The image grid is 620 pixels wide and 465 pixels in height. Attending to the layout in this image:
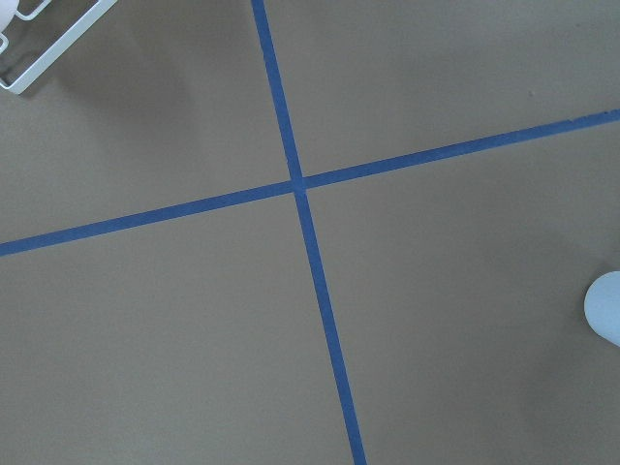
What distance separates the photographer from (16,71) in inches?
14.20

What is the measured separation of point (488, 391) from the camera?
0.373 m

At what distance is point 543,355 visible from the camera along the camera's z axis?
0.375m

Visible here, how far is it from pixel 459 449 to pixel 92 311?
32.1cm

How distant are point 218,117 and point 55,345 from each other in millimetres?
226

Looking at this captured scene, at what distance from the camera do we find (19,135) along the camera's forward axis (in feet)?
1.186

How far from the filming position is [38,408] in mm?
363

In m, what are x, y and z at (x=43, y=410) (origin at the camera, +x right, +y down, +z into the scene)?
(-0.216, 0.142, 0.363)

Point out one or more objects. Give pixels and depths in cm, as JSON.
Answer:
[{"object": "light blue cup", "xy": [605, 307], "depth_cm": 34.3}]

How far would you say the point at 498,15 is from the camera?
373mm

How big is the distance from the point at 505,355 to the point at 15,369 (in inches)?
15.76

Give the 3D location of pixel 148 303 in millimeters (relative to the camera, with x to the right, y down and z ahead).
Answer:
(-131, 55, 365)

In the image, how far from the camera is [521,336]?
0.374m

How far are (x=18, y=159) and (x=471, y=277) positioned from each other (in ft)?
1.247

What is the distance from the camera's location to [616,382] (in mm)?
376
